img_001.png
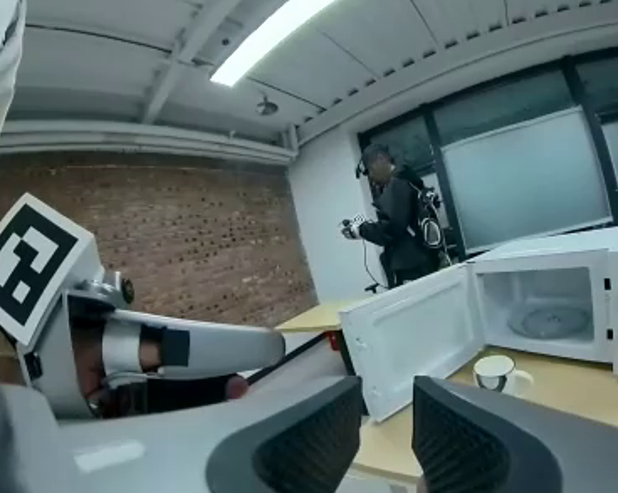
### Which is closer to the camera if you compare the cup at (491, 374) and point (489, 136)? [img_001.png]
The cup at (491, 374).

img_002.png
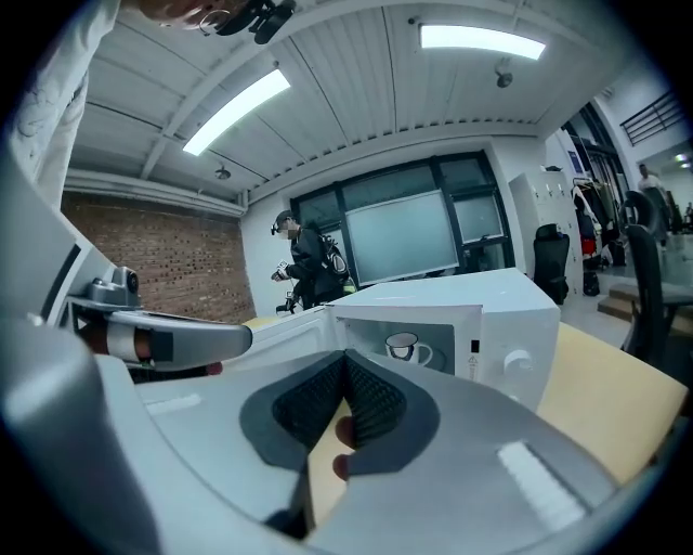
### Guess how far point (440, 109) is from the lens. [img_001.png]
239 cm.

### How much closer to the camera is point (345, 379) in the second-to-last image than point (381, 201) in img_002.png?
233 cm.

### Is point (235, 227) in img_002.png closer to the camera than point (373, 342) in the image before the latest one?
No.

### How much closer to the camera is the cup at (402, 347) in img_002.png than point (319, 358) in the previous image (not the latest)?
214 cm.

